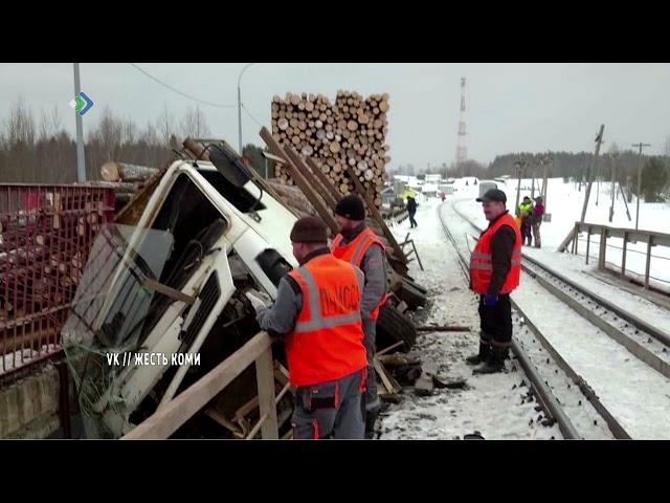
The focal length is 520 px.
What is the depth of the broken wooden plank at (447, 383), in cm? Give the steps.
Edge pixels: (432, 382), (467, 385)
Physical span: about 38.1 cm
Span in pixels = sqrt((467 - 432)^2 + (385 - 382)^2) = 35 px
Distance = focal length * physical span / span in pixels = 520 * 38.1 / 35 = 566.1 cm
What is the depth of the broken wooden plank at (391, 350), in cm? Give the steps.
Edge pixels: (376, 355), (403, 342)
Physical span: about 35.3 cm
Span in pixels = sqrt((403 - 376)^2 + (355 - 342)^2) = 30 px
Distance = focal length * physical span / span in pixels = 520 * 35.3 / 30 = 611.9 cm
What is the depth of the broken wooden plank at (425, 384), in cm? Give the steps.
Edge pixels: (424, 373), (424, 395)
Physical span: about 23.8 cm
Span in pixels = 395 - 373 = 22 px
Distance = focal length * physical span / span in pixels = 520 * 23.8 / 22 = 562.5 cm
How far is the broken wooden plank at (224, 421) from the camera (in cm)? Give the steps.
Edge pixels: (206, 408), (244, 437)
Physical span: about 39.9 cm
Span in pixels = sqrt((244 - 206)^2 + (437 - 408)^2) = 48 px
Distance = focal length * physical span / span in pixels = 520 * 39.9 / 48 = 432.2 cm
